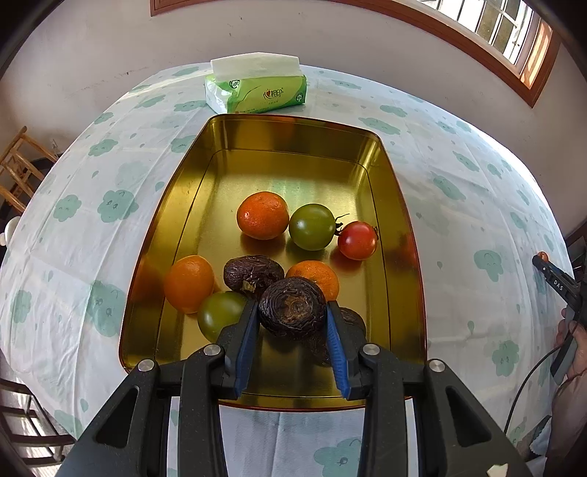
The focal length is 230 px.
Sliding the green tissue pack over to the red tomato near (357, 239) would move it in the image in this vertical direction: down.
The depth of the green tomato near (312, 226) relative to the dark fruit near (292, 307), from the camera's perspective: farther.
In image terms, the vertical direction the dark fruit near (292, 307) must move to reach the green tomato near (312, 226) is up.
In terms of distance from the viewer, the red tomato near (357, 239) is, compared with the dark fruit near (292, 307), farther.
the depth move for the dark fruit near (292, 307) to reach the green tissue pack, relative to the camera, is farther
